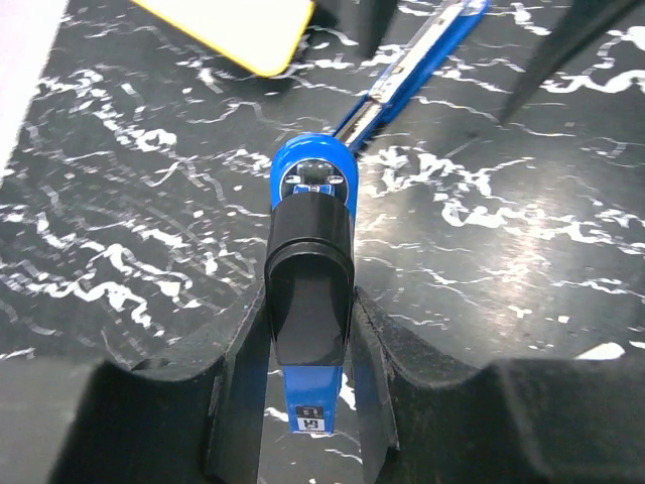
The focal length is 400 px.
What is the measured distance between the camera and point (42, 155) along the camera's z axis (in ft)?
1.47

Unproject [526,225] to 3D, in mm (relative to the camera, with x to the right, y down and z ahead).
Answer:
(184, -17, 342)

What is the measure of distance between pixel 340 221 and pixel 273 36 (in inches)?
12.03

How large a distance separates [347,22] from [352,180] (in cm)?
31.1

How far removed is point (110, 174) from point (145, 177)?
0.143 ft

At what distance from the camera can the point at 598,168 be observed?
0.34 m

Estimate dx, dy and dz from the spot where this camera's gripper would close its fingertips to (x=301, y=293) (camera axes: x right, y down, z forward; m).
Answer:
(-0.002, -0.003, -0.025)

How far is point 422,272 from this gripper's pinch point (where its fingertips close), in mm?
227

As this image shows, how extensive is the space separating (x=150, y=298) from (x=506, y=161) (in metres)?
0.36

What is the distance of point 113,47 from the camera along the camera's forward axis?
446 millimetres

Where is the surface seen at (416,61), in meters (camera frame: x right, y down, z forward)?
(0.091, -0.165, 0.353)

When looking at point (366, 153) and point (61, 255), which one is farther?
point (61, 255)

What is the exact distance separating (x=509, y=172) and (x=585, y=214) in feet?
0.23

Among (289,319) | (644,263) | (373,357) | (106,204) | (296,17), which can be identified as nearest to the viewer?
(373,357)

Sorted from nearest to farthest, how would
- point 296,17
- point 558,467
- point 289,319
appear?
1. point 558,467
2. point 289,319
3. point 296,17

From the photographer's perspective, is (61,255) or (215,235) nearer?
(215,235)

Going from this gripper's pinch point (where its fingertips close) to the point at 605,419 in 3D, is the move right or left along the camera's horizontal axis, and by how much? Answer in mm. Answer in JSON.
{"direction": "right", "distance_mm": 25}

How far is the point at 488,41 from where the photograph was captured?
367 millimetres

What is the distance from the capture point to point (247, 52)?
0.36 meters

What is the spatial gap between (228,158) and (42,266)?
0.24 meters

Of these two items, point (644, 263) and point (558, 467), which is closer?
point (558, 467)

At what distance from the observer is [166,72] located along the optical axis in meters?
0.43

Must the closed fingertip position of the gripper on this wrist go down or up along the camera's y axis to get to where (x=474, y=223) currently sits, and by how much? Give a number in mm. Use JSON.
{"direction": "up", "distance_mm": 38}

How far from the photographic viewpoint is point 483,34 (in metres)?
0.37

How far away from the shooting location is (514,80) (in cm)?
35.8

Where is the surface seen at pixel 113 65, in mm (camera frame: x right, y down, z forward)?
(-229, -203, 443)

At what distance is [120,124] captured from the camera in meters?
0.43
